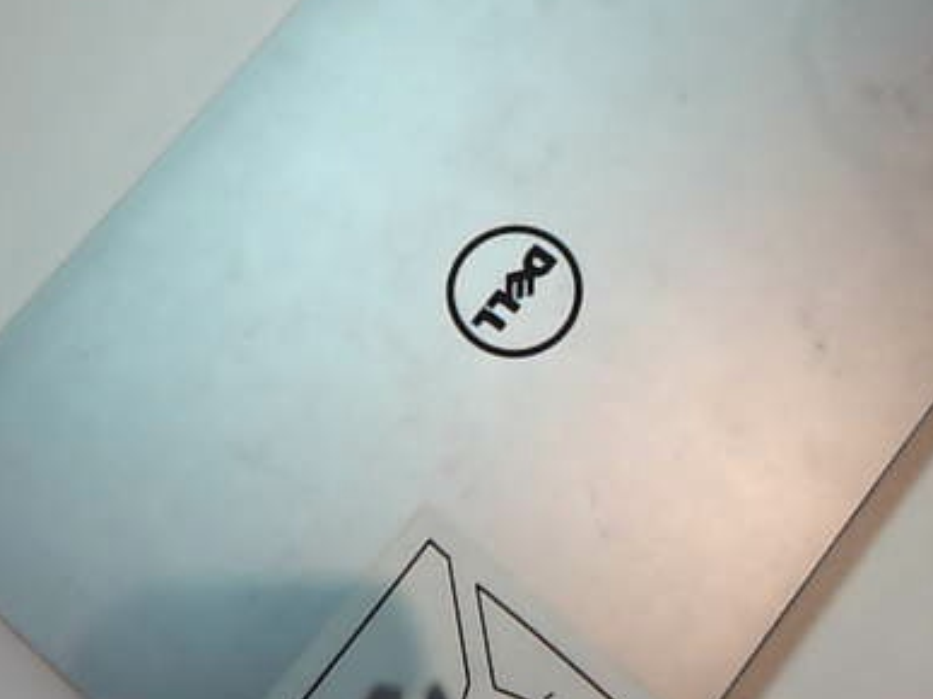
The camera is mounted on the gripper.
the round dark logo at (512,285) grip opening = 4.0 centimeters
